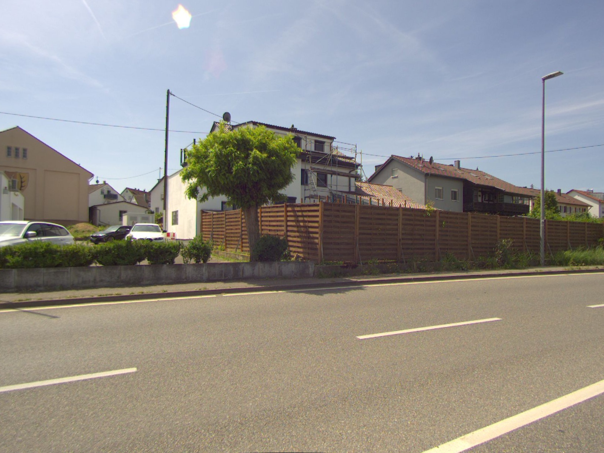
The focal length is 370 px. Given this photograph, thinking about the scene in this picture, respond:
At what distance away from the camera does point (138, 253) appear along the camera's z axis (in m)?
9.00

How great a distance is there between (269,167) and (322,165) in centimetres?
2113

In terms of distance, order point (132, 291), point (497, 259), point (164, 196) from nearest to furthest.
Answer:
point (132, 291) < point (497, 259) < point (164, 196)

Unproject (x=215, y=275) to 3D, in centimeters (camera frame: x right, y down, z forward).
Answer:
(-229, 123, 976)

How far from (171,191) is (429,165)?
1168 inches

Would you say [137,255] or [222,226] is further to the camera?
[222,226]

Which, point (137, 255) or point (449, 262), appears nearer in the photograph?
point (137, 255)

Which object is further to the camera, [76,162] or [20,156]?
[76,162]

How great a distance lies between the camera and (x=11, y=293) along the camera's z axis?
7046 millimetres

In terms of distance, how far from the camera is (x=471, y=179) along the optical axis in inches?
1676

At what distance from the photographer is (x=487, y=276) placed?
11949mm

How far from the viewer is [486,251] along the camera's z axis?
15516mm

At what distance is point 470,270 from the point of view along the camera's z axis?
12551 millimetres

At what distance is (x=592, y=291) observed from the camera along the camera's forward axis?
9.83 meters

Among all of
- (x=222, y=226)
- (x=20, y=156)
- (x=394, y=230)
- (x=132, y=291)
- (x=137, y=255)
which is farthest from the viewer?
(x=20, y=156)

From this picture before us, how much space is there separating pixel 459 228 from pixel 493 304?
754cm

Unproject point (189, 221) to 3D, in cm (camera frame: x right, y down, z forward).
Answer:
(-647, -28, 2121)

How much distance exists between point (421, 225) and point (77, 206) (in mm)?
47937

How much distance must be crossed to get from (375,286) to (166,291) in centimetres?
505

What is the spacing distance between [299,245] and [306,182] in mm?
18650

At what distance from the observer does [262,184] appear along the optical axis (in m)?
10.3

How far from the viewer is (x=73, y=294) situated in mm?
7053

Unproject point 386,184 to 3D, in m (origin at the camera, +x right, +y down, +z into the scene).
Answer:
(8.51, -4.08, 37.67)
